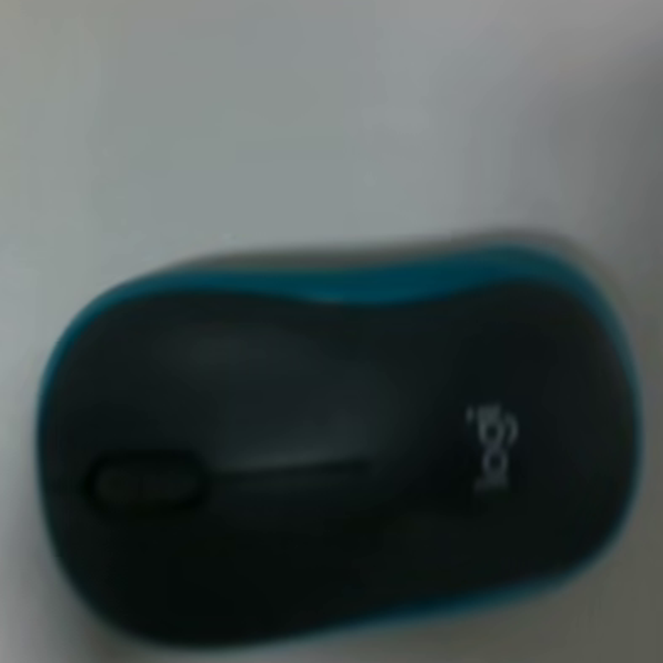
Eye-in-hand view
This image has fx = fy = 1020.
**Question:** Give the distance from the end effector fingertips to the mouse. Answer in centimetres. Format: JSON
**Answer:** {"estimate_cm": 5.1}

